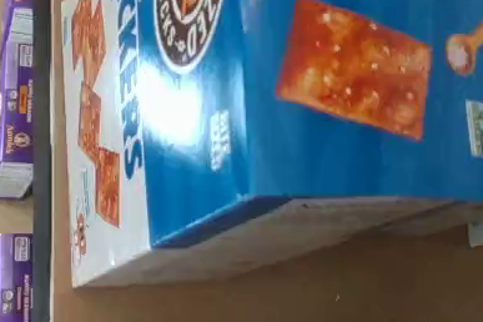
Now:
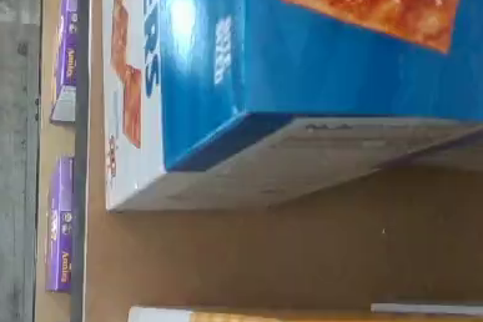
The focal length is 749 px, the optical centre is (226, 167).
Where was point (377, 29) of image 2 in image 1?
[361, 120]
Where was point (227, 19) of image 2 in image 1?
[224, 112]
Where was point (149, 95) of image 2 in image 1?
[129, 177]
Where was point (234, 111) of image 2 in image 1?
[236, 195]
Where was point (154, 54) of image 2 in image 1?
[135, 139]
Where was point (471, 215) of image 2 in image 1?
[416, 277]
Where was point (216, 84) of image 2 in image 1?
[213, 170]
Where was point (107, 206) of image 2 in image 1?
[74, 283]
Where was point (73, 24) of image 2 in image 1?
[11, 101]
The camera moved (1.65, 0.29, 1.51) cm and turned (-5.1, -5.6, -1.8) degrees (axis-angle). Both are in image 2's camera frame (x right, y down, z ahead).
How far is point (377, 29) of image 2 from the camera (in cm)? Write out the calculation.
Same point in image 1: (361, 120)
Lens distortion: small
Corrected for the turn = (361, 120) rotated by (5.1, 5.6, 1.8) degrees = (442, 56)
Parallax in x = 442 - 377 = 65 px
Pixels from centre = 442 - 226 = 216 px
Depth = (focal length * move right - pixels from centre * move ahead) / parallax = (749 * 1.65 - 216 * 1.51) / 65 = (1235.85 - 326.16) / 65 = 909.69 / 65 = 14.0 cm
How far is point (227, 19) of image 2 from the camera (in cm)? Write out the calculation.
Same point in image 1: (224, 112)
Lens distortion: small
Corrected for the turn = (224, 112) rotated by (5.1, 5.6, 1.8) degrees = (301, 45)
Parallax in x = 301 - 227 = 74 px
Pixels from centre = 301 - 226 = 75 px
Depth = (focal length * move right - pixels from centre * move ahead) / parallax = (749 * 1.65 - 75 * 1.51) / 74 = (1235.85 - 113.25) / 74 = 1122.6 / 74 = 15.2 cm
